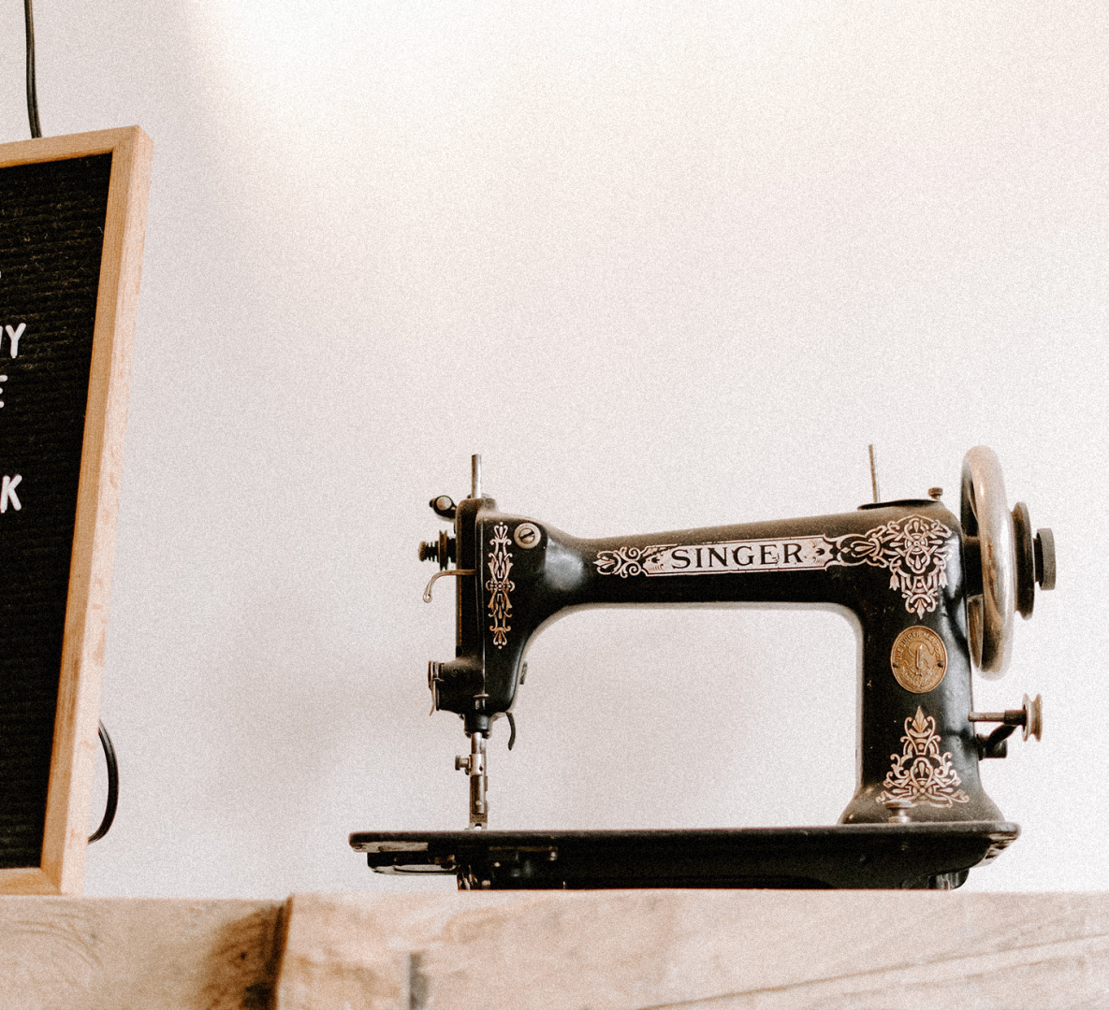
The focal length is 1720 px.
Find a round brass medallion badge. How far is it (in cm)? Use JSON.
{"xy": [918, 659], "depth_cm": 98.8}
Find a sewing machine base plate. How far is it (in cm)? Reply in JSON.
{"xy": [694, 854], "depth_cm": 88.8}
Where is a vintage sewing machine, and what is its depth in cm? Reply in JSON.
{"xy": [822, 557], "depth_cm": 101.4}
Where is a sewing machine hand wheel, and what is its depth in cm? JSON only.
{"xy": [999, 561], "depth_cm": 97.7}
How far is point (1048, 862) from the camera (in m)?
1.161
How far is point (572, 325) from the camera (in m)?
1.298
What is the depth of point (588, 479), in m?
1.263
